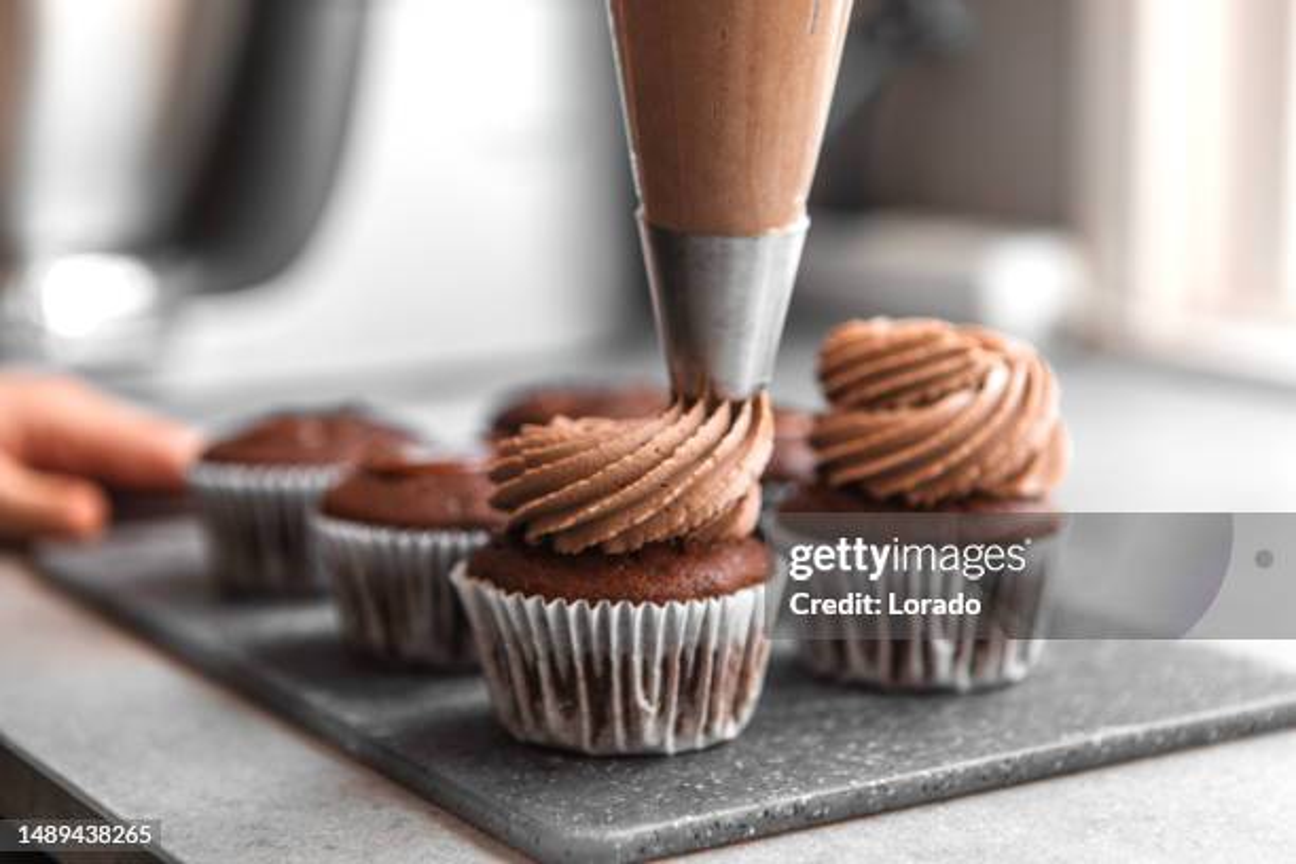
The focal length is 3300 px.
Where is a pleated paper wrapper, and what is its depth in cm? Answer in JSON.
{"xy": [619, 666], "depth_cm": 72.6}
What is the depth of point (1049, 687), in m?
0.785
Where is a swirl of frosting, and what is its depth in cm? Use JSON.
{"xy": [638, 477], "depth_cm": 71.6}
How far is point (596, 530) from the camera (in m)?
0.721
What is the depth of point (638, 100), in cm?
70.2
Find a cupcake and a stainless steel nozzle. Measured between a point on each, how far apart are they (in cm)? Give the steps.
Cupcake: at (930, 502), depth ≈ 77.3 cm
Stainless steel nozzle: at (721, 306), depth ≈ 71.3 cm
Difference across the image ≈ 6.7 cm
Depth difference = 77.3 - 71.3 = 6.0 cm
Distance = √(difference across the image² + depth difference²) = √(6.7² + 6.0²) = 9.0 cm
